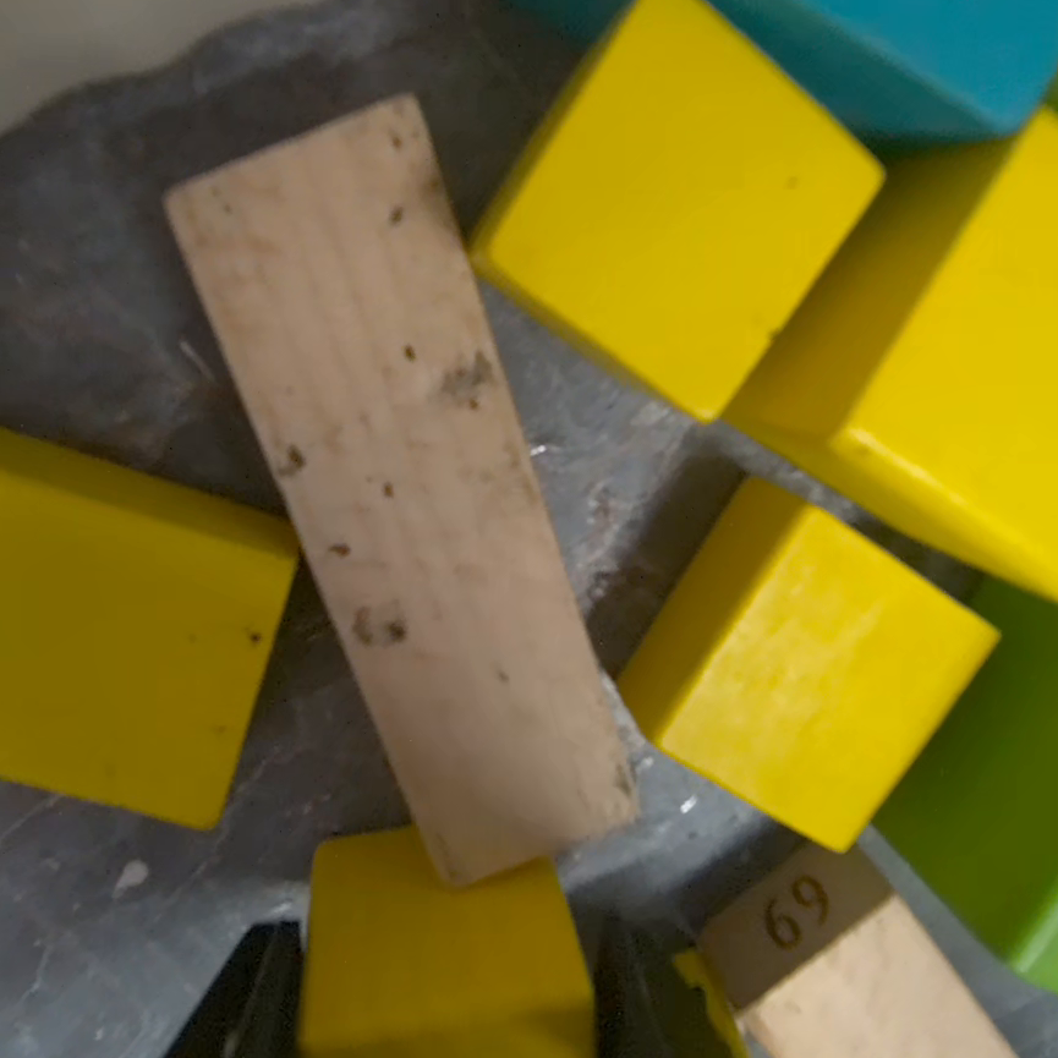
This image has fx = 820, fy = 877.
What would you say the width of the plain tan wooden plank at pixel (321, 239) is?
0.9 inches
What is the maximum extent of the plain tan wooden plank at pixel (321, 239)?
2.9 inches
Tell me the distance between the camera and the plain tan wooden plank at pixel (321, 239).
2.9 inches
